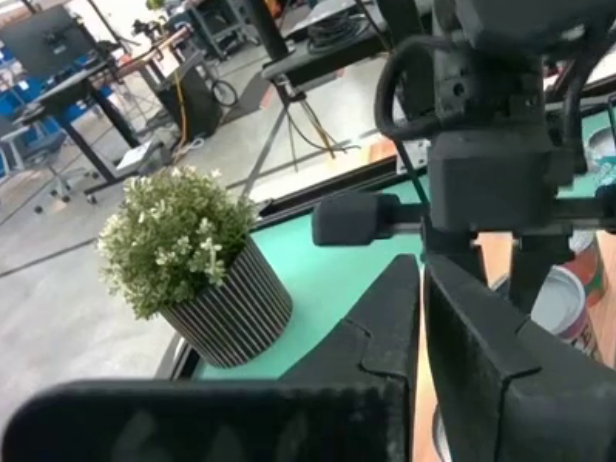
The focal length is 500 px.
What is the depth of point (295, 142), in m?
3.515
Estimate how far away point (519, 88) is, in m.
0.230
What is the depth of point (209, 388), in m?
0.035
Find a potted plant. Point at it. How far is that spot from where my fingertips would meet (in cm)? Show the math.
Where the fingertips would meet: pixel (421, 276), depth ≈ 11.0 cm
Potted plant: pixel (190, 274), depth ≈ 52.0 cm
Ahead = object depth - fingertip depth = 52.0 - 11.0 = 41.0 cm
Right of the fingertips ≈ -20.2 cm
Down from the fingertips ≈ 7.0 cm
Total distance = sqrt(ahead^2 + right^2 + down^2) = sqrt(41.0^2 + (-20.2)^2 + 7.0^2) = 46.2 cm
